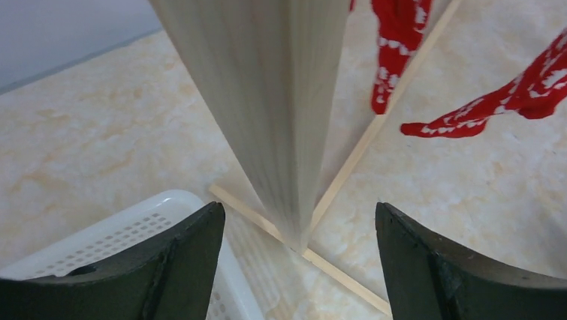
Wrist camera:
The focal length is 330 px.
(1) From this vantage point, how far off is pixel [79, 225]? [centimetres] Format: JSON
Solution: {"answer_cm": 44.0}
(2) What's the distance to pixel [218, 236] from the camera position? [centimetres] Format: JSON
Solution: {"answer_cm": 14.0}
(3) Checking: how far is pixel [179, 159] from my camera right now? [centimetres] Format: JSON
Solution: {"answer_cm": 46.2}
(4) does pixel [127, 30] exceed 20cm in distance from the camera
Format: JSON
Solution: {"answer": true}
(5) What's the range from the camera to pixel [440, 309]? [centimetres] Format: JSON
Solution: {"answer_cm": 7.7}
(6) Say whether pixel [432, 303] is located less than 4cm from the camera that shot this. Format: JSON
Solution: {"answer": false}
